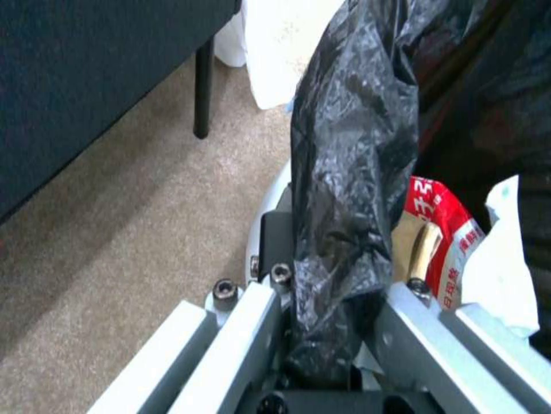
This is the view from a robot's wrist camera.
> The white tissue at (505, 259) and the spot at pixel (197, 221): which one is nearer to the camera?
The white tissue at (505, 259).
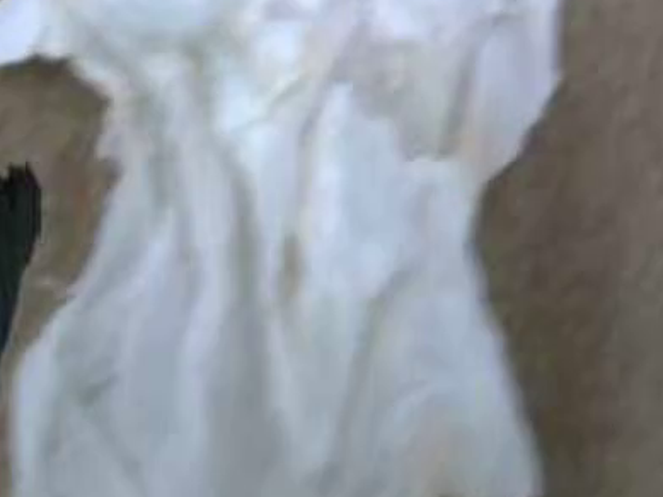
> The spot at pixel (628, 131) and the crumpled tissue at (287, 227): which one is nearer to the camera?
The crumpled tissue at (287, 227).
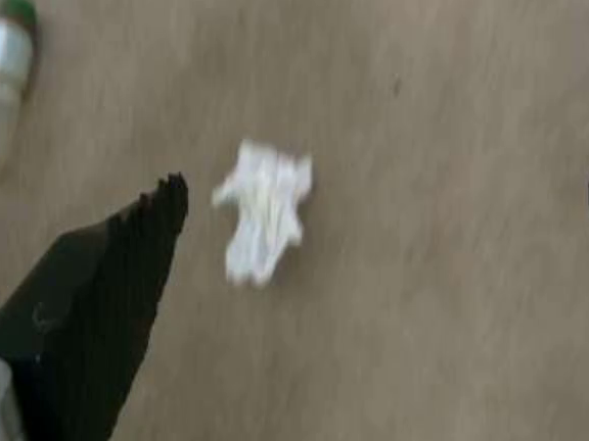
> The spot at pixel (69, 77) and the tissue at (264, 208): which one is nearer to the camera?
The tissue at (264, 208).
